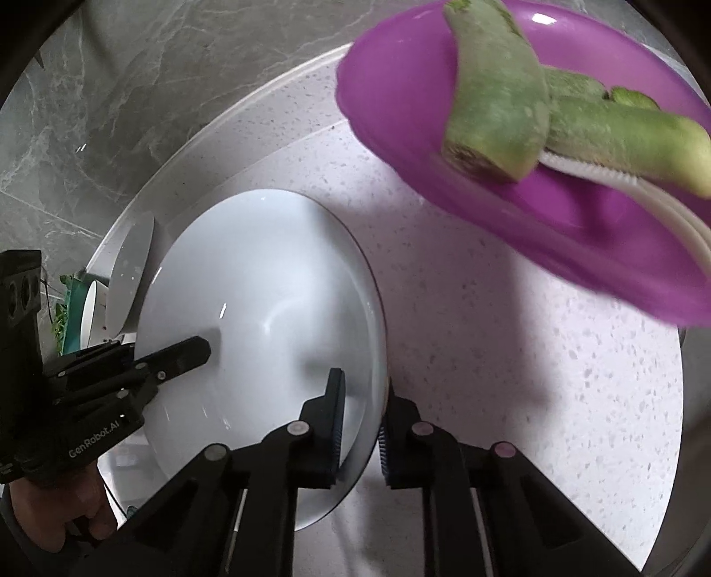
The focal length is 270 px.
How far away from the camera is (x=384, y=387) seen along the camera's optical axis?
0.273ft

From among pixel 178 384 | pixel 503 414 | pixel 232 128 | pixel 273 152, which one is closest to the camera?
pixel 503 414

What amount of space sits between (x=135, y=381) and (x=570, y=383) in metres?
0.220

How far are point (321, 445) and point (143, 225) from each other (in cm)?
25.3

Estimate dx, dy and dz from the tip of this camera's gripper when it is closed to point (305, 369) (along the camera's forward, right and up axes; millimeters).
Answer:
(18, -29, 2)

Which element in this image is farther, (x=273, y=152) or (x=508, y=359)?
(x=273, y=152)

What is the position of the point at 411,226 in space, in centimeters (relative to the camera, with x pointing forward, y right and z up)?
(14.3, 3.1, 4.5)

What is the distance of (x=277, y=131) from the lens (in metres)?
0.191

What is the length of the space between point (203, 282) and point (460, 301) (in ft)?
0.490

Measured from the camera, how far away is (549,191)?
112mm

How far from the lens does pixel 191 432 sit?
5.37 inches

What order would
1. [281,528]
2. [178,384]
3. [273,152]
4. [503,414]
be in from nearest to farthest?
[281,528] < [503,414] < [178,384] < [273,152]

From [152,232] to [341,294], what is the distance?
17.1 centimetres

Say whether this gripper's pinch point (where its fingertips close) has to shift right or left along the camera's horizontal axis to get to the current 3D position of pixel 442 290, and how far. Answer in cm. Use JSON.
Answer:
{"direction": "right", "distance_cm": 4.2}

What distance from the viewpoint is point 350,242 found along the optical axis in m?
0.094

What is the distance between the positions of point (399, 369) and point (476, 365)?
0.037 m

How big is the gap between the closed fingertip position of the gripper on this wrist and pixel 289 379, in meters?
0.044

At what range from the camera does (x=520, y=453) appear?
61 mm

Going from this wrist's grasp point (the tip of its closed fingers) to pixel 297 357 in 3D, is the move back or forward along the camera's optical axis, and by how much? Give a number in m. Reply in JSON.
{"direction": "forward", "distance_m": 0.021}

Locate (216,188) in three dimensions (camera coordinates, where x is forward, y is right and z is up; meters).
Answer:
(0.240, -0.147, 0.126)

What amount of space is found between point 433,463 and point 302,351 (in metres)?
0.102

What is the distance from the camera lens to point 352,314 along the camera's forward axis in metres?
0.135

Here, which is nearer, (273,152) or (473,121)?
(473,121)

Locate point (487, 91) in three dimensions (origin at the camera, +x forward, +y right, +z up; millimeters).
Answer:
(72, 52, 86)

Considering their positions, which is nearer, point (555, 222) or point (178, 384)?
point (555, 222)

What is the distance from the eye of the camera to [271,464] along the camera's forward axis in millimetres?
60

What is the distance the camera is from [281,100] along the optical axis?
16.3cm
